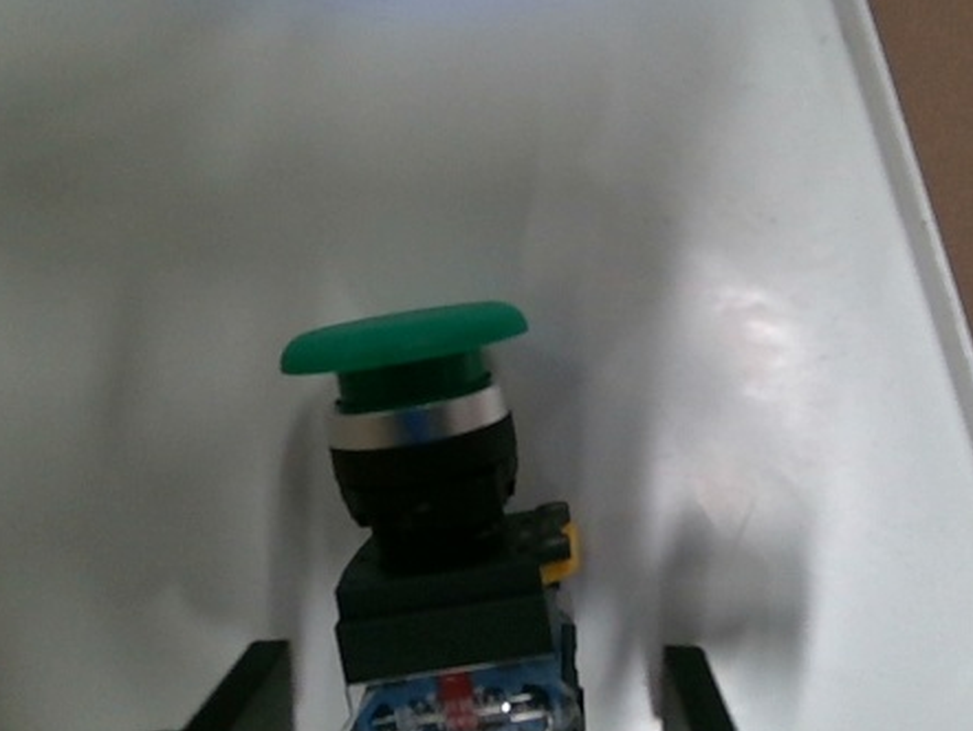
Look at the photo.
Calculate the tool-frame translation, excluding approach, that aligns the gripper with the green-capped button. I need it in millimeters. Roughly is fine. left 8mm, up 66mm
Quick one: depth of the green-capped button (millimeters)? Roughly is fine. 124mm
